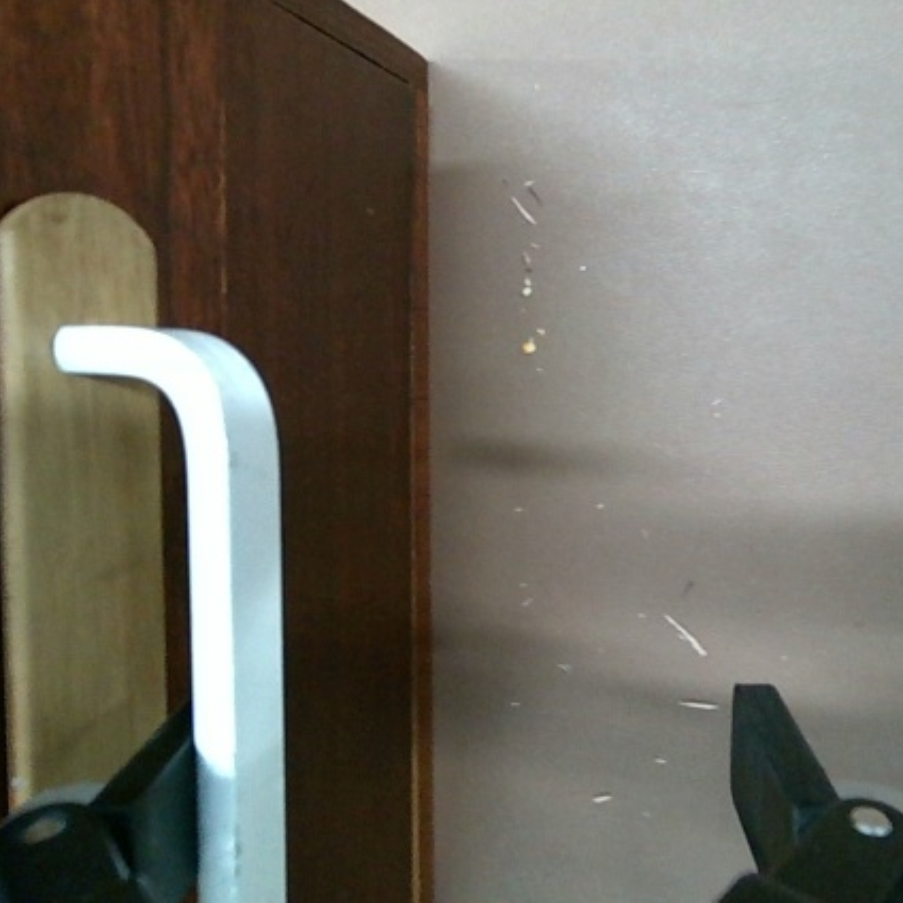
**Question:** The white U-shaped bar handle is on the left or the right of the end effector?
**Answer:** Confirmed: left.

